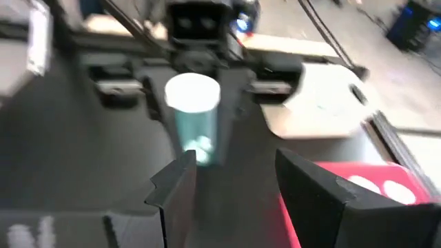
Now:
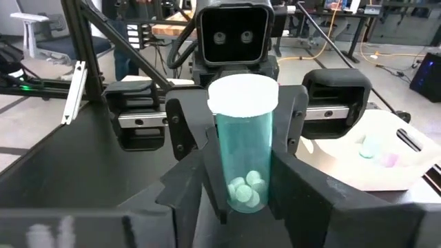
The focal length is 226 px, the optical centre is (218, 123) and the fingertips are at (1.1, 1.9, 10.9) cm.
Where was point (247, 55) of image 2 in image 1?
[209, 36]
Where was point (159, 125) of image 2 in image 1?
[135, 92]
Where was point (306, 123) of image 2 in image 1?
[258, 92]
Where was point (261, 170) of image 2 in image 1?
[210, 138]
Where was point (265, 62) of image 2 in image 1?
[225, 42]
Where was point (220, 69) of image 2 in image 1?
[185, 48]
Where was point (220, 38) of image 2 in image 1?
[186, 23]
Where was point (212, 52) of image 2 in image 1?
[179, 32]
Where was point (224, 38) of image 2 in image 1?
[190, 23]
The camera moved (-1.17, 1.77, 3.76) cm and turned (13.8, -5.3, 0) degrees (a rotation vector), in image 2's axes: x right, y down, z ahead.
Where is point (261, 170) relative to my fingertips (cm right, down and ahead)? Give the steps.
In image 1: (210, 138)
Lens distortion: small
With the camera's turn undone = (210, 138) rotated by (-13.8, 5.3, 0) degrees = (231, 195)
Disparity in x = 231 - 261 = -30 px
Pixels from centre = 231 - 218 = 13 px
Depth = (focal length * move right - pixels from centre * move ahead) / disparity = (226 * (-1.17) - 13 * 3.76) / (-30) = (-264.42 - 48.88) / (-30) = -313.3 / (-30) = 10.4 cm
Right of the camera = (x - centre x) * depth / focal length = (261 - 218) * 10.4 / 226 = 2.0 cm
Down from the camera = (y - centre y) * depth / focal length = (170 - 123) * 10.4 / 226 = 2.2 cm
Offset = (right, down, depth) - fingertips = (2.0, 2.2, 10.4) - (1.1, 1.9, 10.9) = (0.9, 0.3, -0.5) cm
Between the fingers? yes
